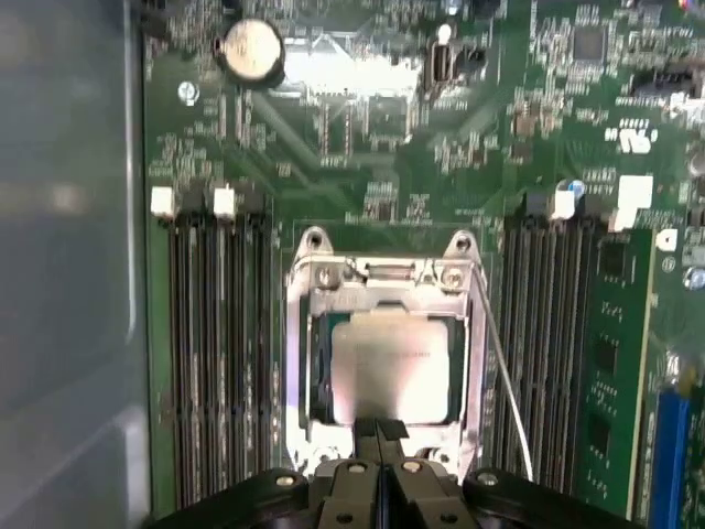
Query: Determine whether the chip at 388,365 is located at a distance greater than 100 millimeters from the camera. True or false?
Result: true
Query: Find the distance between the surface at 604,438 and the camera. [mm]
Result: It's 155 millimeters away.
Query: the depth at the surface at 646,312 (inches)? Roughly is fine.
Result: Roughly 5 inches from the viewpoint.
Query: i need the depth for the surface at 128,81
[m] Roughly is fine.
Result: It's roughly 0.15 meters from the lens.
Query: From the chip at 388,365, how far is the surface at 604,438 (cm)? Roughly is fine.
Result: They're about 8 centimeters apart.
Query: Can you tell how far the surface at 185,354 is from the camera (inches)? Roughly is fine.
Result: It's 7 inches away.
